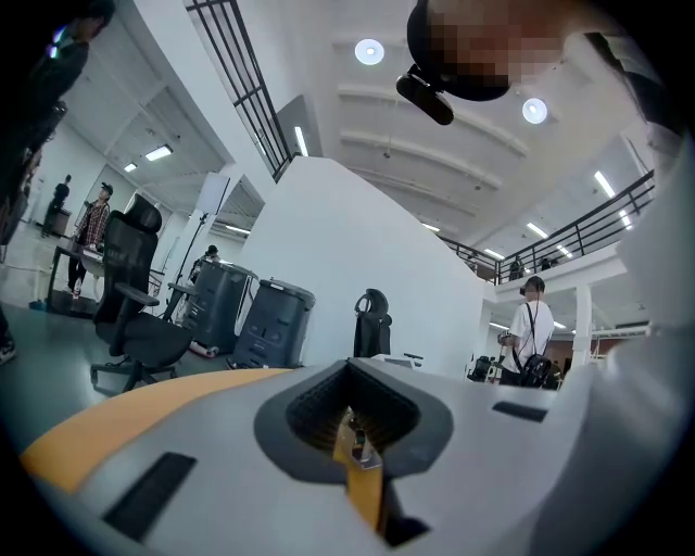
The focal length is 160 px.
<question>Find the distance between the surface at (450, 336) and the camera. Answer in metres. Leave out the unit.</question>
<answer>2.126</answer>
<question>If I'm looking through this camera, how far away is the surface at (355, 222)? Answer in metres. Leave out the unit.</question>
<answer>2.526</answer>
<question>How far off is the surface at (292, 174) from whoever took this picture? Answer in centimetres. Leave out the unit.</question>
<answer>278.3</answer>
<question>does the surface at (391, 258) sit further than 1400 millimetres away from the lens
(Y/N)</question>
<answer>Y</answer>
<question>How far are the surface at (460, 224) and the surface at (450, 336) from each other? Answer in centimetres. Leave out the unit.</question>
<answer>685.1</answer>
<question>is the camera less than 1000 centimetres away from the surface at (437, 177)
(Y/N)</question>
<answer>Y</answer>
